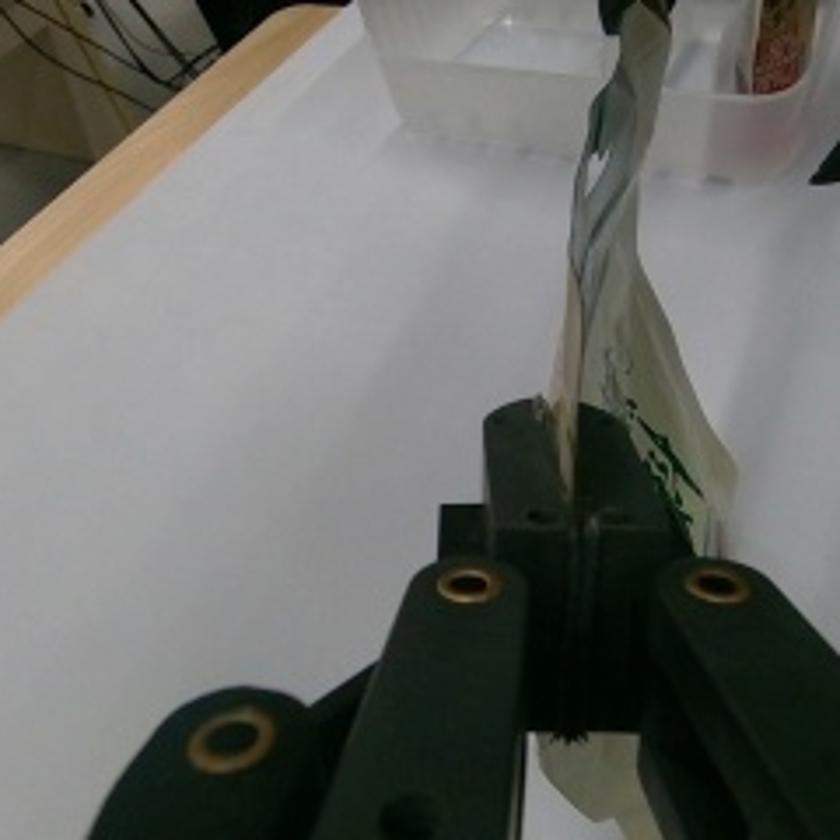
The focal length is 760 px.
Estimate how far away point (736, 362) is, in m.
0.296
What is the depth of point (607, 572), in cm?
8.1
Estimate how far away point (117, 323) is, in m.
0.370
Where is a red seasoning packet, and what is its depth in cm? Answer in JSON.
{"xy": [775, 61], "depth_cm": 33.4}
